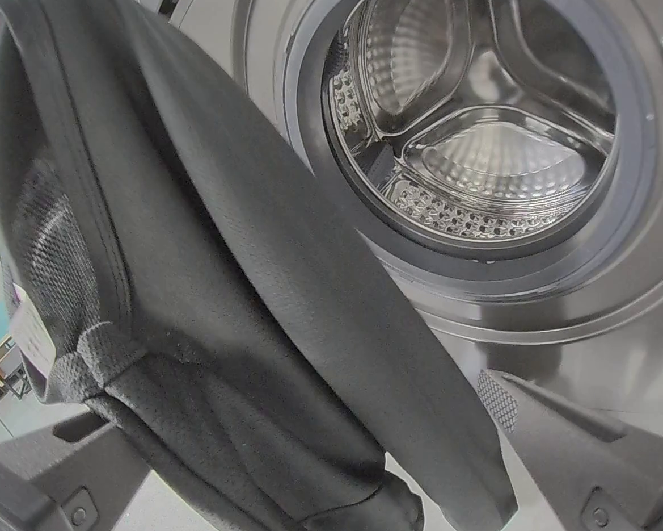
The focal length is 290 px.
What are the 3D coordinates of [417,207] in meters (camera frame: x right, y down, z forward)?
(0.164, -0.107, 0.537)

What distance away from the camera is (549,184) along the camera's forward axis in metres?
0.41

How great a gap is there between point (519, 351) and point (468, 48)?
0.42m

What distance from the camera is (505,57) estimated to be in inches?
12.62

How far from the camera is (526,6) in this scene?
0.855 ft

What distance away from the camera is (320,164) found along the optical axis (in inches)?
12.85

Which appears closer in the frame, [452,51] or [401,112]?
[452,51]

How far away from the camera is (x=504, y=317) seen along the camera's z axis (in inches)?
11.38

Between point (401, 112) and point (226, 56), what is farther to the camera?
point (401, 112)

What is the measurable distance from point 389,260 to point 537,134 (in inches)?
13.08

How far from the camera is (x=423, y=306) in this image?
14.43 inches

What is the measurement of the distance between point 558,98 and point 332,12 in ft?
1.21

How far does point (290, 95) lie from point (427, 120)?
0.33m

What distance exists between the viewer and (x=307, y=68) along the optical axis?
0.783ft

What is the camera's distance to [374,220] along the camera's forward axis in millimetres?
372

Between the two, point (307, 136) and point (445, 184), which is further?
point (445, 184)

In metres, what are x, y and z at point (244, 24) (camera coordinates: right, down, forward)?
(-0.088, -0.236, 0.226)

